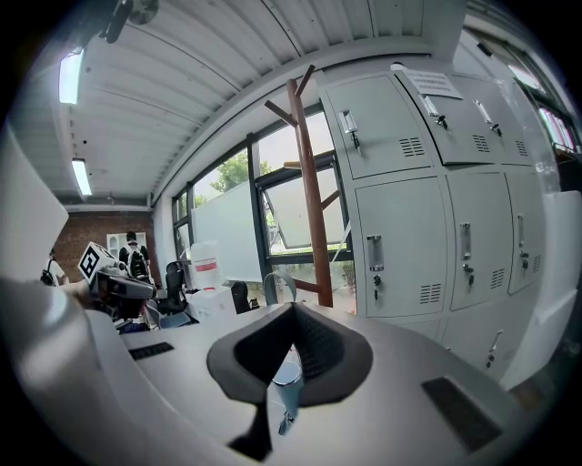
For the spot at pixel x=206, y=219 and the spot at pixel x=386, y=180, which is farther from the camera?
Answer:
the spot at pixel x=206, y=219
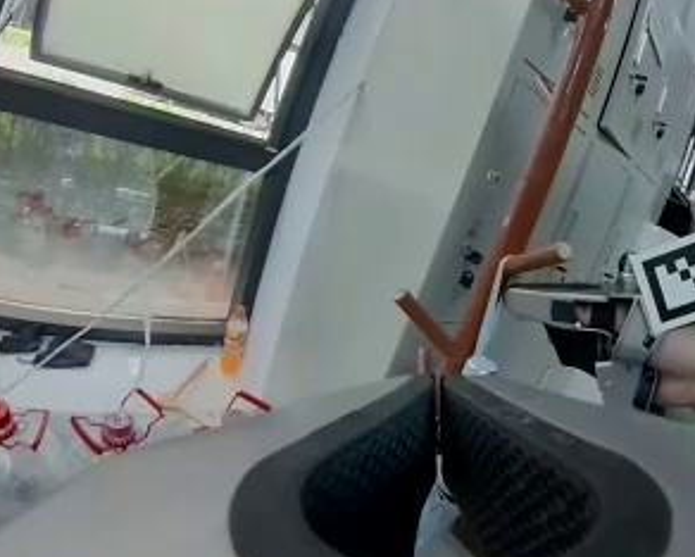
For the spot at pixel x=527, y=48 and the spot at pixel x=124, y=86, which is farther from the camera?
Answer:
the spot at pixel x=124, y=86
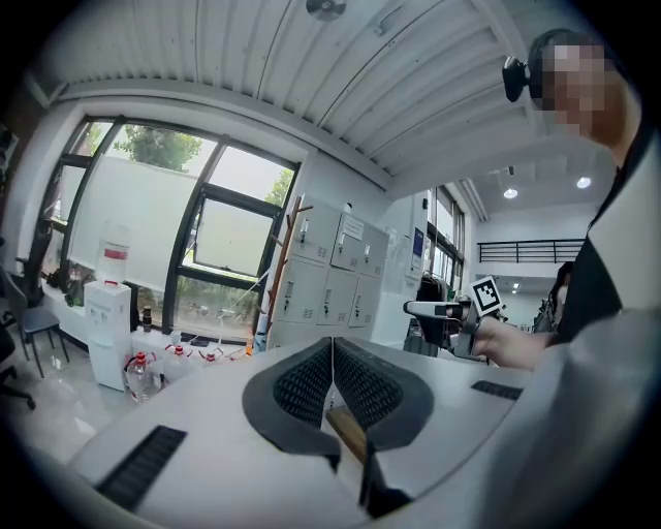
For the spot at pixel x=349, y=204 and the spot at pixel x=316, y=159, which is farther from the camera?
Answer:
the spot at pixel x=316, y=159
